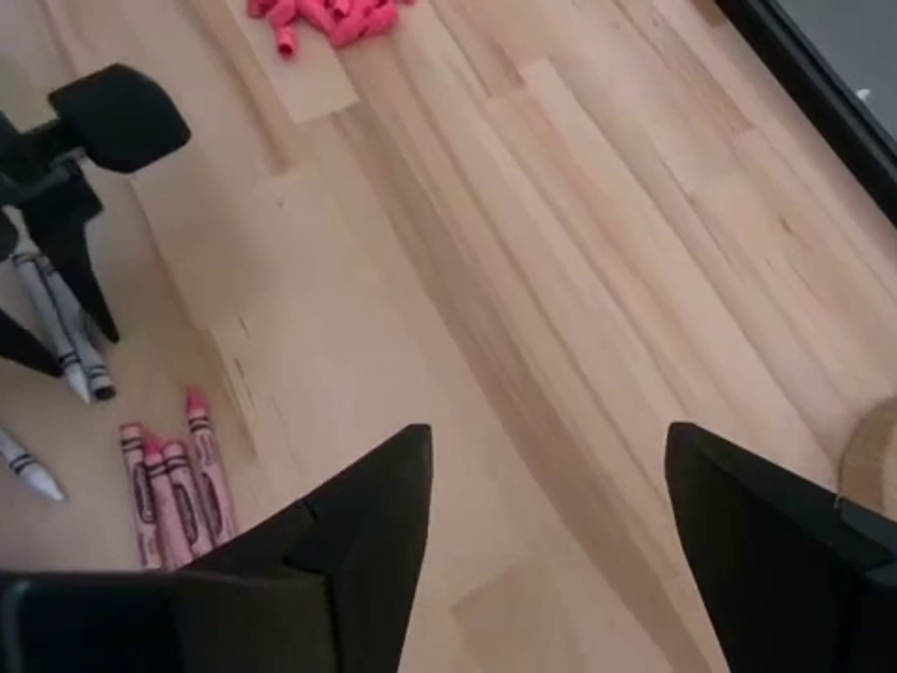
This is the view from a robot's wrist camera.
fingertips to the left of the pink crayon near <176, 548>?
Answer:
No.
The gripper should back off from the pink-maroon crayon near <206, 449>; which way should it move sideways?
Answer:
right
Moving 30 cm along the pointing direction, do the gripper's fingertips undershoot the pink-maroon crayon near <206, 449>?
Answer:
No.
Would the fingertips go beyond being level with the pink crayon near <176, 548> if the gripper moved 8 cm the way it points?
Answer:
No.
